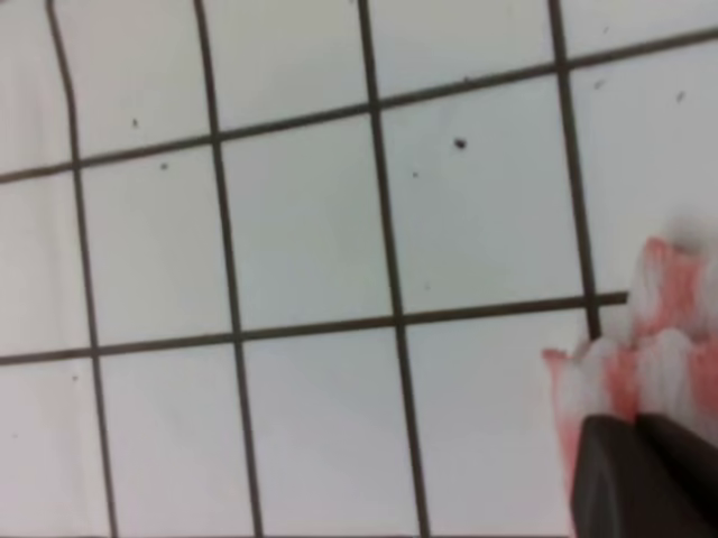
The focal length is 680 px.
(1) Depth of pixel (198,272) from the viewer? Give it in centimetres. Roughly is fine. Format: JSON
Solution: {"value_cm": 17}
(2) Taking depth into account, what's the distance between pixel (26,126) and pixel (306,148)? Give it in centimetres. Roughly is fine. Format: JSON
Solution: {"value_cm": 8}
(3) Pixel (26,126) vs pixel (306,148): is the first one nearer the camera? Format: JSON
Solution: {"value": false}
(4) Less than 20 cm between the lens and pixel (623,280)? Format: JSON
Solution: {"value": true}
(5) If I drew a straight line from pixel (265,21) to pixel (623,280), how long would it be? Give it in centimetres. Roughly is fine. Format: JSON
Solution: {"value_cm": 10}
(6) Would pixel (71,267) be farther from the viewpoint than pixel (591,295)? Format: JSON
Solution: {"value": true}
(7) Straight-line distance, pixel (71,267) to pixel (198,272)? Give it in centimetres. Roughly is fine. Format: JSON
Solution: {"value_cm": 4}
